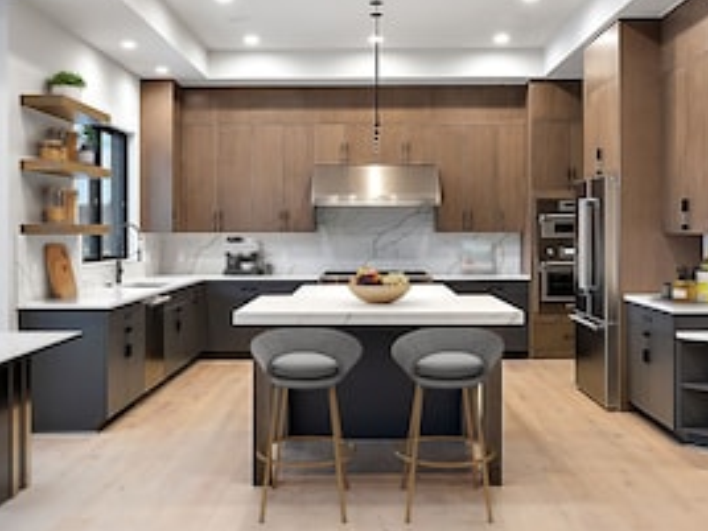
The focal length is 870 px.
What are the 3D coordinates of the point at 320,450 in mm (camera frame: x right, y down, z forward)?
(-179, 1025, 4885)

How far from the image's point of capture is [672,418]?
5.22 m

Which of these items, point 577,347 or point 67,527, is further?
point 577,347

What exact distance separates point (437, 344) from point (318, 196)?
15.2ft

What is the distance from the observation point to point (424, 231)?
9108mm

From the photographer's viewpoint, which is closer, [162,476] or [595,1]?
[162,476]

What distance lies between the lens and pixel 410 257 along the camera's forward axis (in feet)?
29.9

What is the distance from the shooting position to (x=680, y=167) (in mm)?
5590

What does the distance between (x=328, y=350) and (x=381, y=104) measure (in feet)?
16.7

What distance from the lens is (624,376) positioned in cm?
608

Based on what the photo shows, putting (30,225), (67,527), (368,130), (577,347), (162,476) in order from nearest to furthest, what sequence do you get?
(67,527)
(162,476)
(30,225)
(577,347)
(368,130)

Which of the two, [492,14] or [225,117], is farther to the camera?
[225,117]

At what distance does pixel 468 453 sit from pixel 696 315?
162 centimetres

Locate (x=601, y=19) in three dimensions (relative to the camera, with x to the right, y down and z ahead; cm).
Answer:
(182, -181, 628)

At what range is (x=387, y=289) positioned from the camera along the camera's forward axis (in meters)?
4.53

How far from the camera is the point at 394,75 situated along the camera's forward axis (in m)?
8.53

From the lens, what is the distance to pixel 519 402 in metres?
6.46

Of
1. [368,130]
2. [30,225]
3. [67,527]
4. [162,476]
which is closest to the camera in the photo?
[67,527]

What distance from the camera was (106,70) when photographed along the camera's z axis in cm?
738

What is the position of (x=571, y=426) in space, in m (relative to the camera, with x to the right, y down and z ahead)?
(1.44, 1.06, 5.72)

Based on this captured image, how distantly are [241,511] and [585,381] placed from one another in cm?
349

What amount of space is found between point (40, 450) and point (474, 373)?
2751 mm

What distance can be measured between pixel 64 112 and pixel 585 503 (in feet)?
13.4
